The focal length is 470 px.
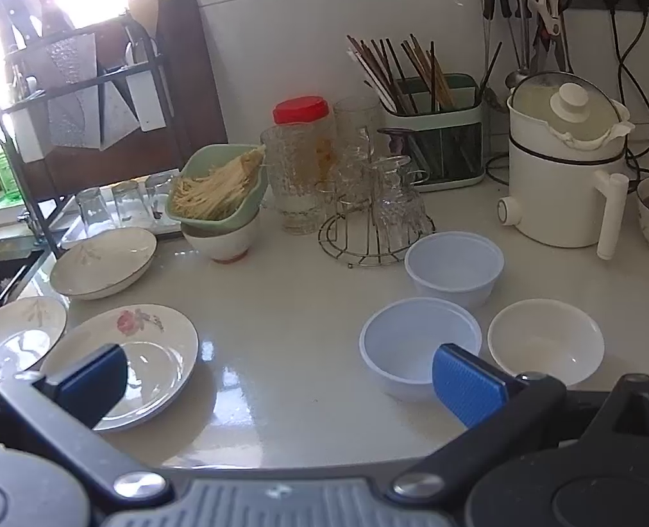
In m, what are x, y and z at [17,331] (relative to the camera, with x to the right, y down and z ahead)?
(-0.446, 0.108, 0.588)

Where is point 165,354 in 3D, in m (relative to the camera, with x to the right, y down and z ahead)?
(-0.182, 0.107, 0.524)

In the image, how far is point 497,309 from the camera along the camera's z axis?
20.75 inches

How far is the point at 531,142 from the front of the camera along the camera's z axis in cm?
54.9

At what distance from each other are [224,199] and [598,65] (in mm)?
736

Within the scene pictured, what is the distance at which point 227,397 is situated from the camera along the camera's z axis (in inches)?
18.66

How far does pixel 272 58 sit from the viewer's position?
0.747m

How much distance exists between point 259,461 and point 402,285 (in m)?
0.286

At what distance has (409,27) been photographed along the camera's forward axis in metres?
0.722

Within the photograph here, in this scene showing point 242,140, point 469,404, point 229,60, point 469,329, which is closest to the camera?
point 469,404

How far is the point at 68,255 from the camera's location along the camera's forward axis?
2.306 feet

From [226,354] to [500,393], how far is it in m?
0.463

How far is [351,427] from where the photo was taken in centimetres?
42.6

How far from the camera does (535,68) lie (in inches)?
26.00

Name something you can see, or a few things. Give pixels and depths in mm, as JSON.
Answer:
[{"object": "plastic bowl", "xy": [421, 348], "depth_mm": 488}, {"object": "white bowl", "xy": [546, 342], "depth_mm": 457}]

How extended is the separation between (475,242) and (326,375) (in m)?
0.250

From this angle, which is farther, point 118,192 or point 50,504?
point 118,192

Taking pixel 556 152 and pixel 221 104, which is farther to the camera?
pixel 221 104
